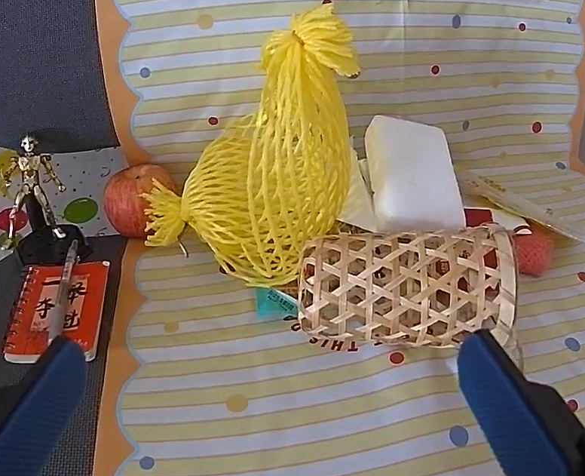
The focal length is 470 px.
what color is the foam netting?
The foam netting is yellow.
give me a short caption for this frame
A gripper reaches toward a cluttered striped cloth with foam netting, a woven basket and an apple.
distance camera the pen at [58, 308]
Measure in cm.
33.8 cm
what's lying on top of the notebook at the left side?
It's a pen.
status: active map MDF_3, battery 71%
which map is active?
MDF_3
